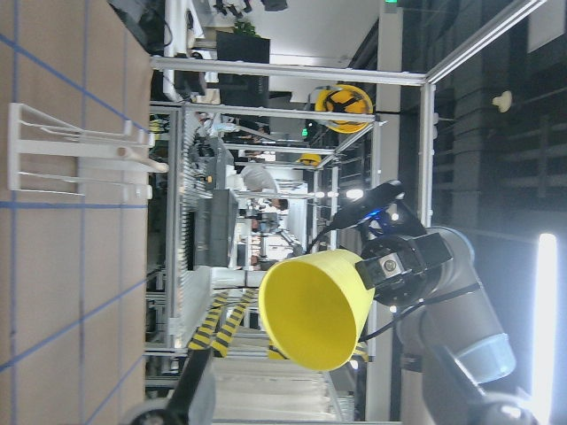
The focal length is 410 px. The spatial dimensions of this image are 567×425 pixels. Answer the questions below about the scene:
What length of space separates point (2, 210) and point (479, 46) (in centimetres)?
100.7

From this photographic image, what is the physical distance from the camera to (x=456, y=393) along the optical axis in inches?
4.70

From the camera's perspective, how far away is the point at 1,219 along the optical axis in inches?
18.29

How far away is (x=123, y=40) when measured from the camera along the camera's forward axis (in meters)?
0.751

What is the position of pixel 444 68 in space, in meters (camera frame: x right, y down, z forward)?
(0.409, -0.377, 1.062)

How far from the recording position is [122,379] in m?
0.802

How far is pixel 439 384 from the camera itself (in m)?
0.133

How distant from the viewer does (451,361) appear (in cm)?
13.3

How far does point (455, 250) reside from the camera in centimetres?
48.0

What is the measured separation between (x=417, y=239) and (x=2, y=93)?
0.480m

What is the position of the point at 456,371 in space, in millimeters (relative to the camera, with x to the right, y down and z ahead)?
(53, 48, 126)

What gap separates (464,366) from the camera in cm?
58.2

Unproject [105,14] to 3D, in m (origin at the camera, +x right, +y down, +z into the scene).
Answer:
(-0.304, -0.337, 0.692)

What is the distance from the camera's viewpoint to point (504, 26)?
0.900 meters
